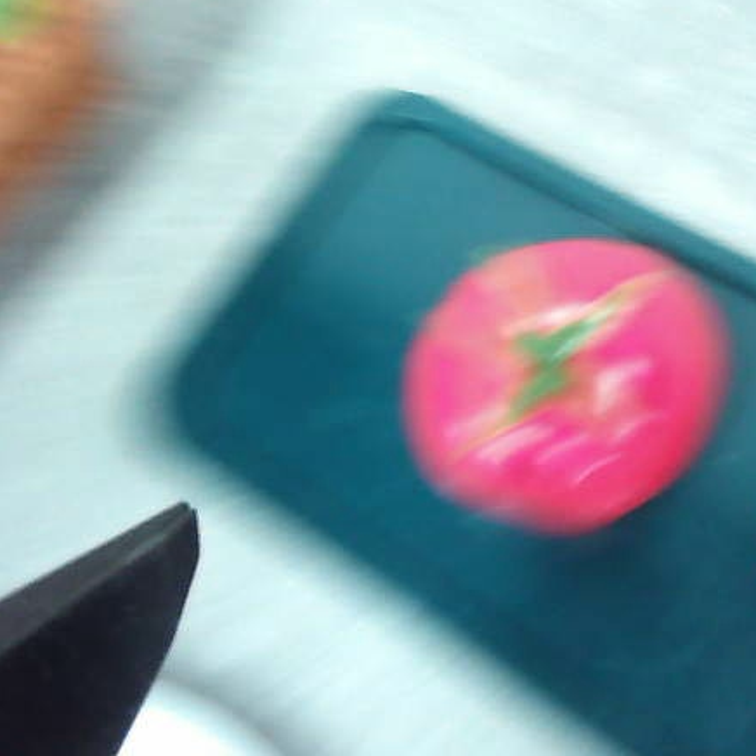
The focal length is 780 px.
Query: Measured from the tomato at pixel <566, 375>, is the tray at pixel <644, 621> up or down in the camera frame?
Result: down
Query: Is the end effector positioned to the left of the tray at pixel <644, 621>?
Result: Yes.
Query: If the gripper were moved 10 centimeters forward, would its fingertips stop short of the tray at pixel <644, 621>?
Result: No.
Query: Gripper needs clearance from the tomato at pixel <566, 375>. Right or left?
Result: left
